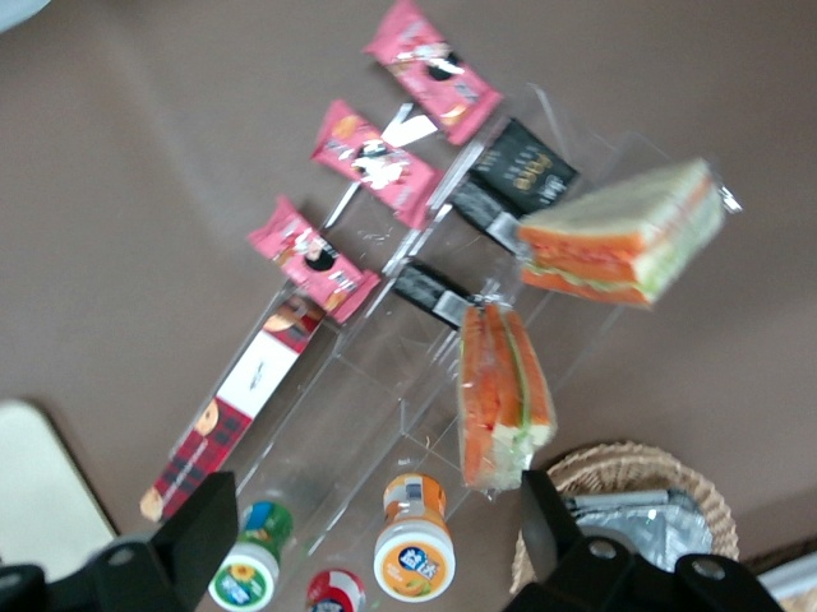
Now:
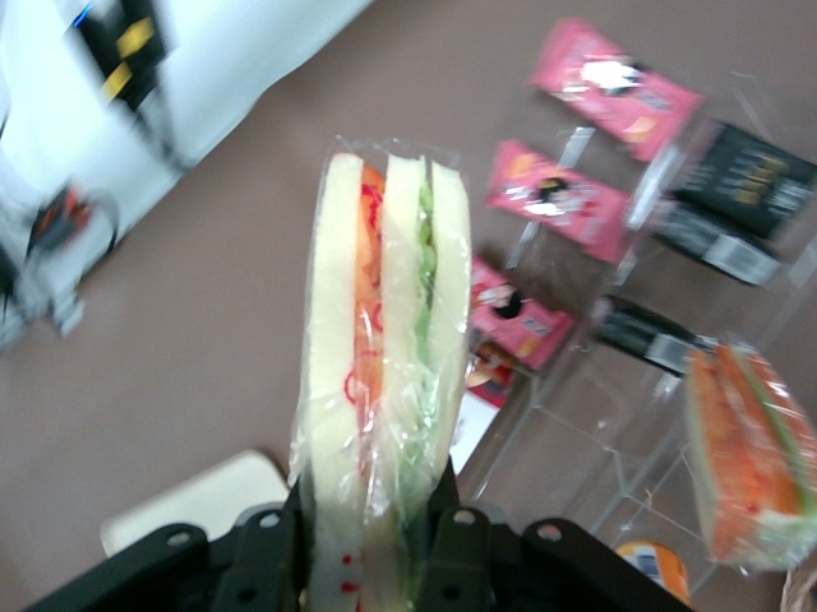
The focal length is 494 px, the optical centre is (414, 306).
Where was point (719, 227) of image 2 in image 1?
[501, 206]
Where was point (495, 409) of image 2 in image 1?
[295, 355]
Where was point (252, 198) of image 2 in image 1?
[43, 105]
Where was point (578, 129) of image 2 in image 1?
[404, 104]
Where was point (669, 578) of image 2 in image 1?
[429, 501]
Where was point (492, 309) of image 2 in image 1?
[304, 260]
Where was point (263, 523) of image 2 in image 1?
on the gripper
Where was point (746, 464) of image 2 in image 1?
[490, 392]
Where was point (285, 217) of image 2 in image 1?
[86, 136]
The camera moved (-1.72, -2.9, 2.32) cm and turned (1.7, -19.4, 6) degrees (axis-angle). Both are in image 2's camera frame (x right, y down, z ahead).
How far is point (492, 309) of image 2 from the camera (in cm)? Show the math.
In image 1: (304, 260)
Lens distortion: small
With the camera's turn undone = (304, 260) rotated by (-1.7, 19.4, -6) degrees = (470, 278)
Parallax in y = 278 - 309 = -31 px
Pixels from centre = 278 - 306 = -28 px
Depth = (focal length * move down - pixels from centre * move ahead) / parallax = (494 * (-2.9) - (-28) * 2.32) / (-31) = (-1432.6 - (-64.96)) / (-31) = -1367.64 / (-31) = 44.1 cm
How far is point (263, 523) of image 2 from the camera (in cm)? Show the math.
In image 1: it moves with the camera, so can't triangulate
Depth by eye ~ 10.9 cm
